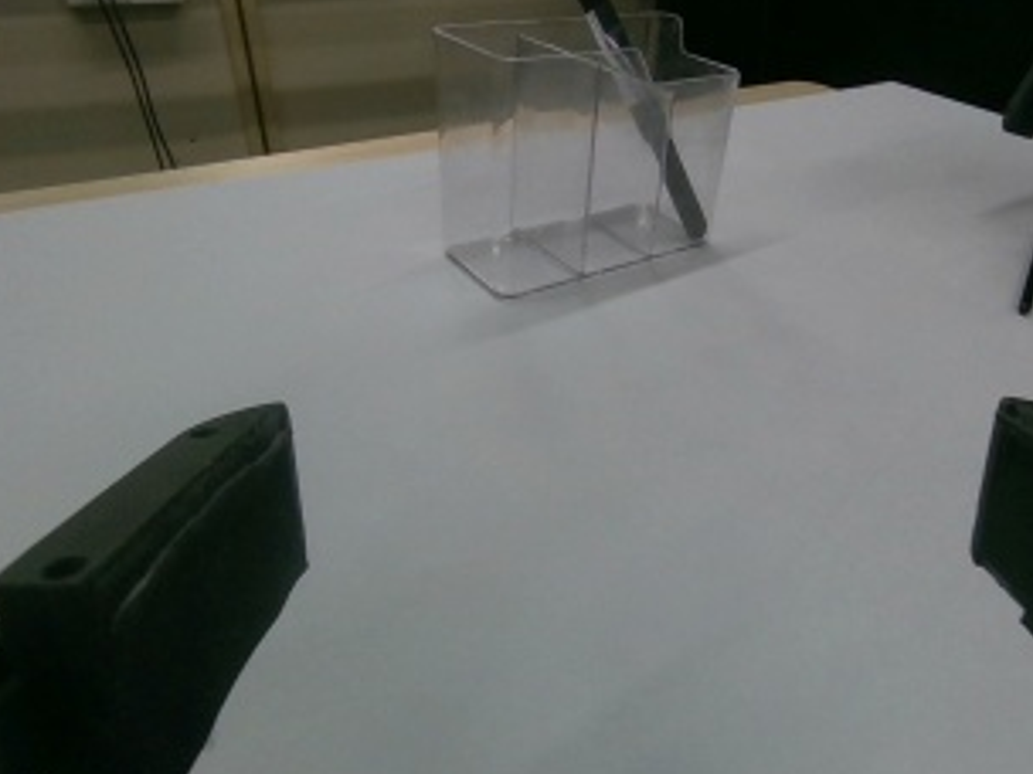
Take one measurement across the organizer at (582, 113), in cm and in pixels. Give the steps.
True span ≈ 13.1 cm
Opposite edges: (443, 161), (725, 148)
Span in pixels = sqrt((725 - 443)^2 + (161 - 148)^2) = 282 px
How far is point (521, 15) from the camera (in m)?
1.656
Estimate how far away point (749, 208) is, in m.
0.424
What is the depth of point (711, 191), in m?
0.361
